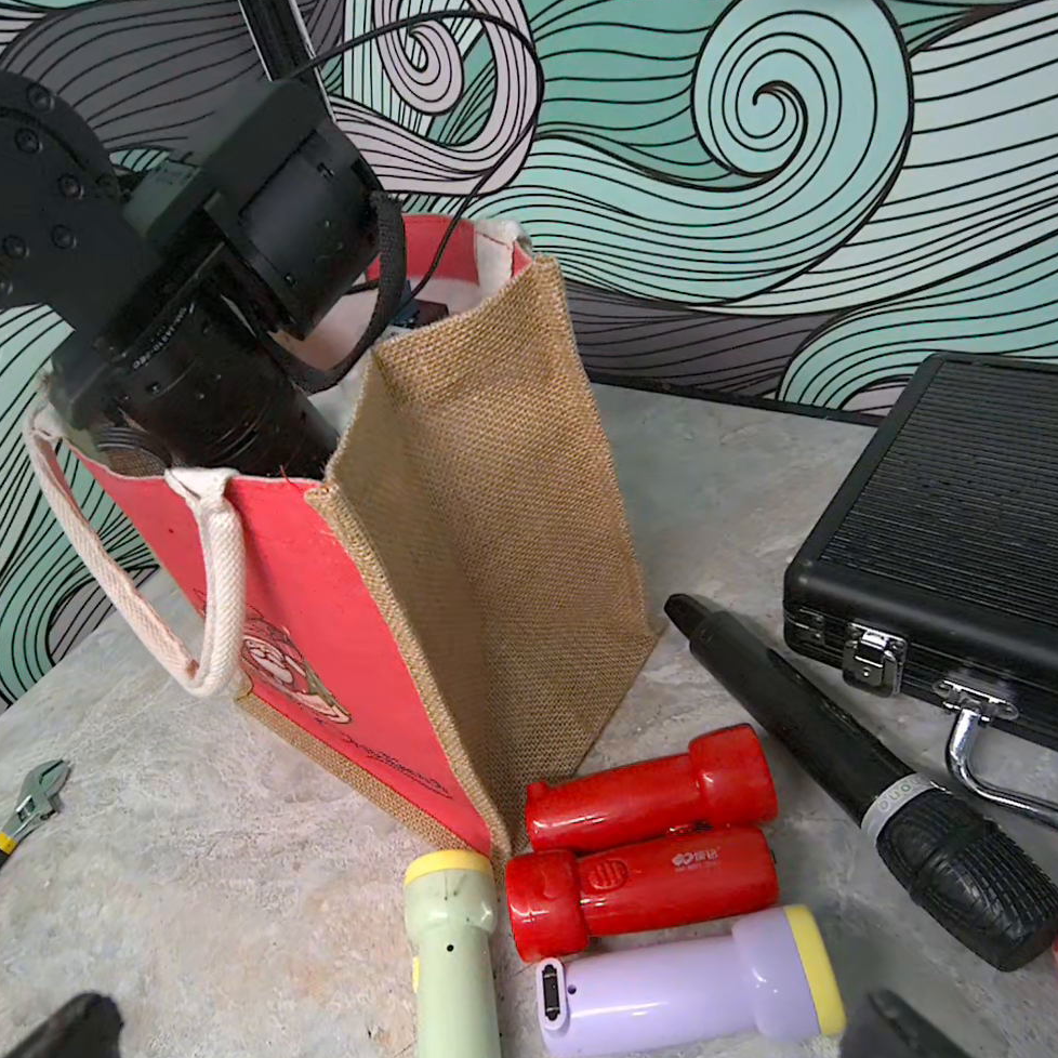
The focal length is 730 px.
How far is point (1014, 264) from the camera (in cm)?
43.8
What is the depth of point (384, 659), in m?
0.307
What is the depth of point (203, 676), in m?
0.330
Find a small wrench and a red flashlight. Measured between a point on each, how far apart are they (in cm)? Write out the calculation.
Small wrench: at (38, 791), depth ≈ 53.0 cm
Red flashlight: at (673, 881), depth ≈ 33.6 cm
Gap across the image ≈ 40.6 cm
Depth gap = 53.0 - 33.6 = 19.4 cm
Total distance = √(gap across the image² + depth gap²) = √(40.6² + 19.4²) = 45.0 cm
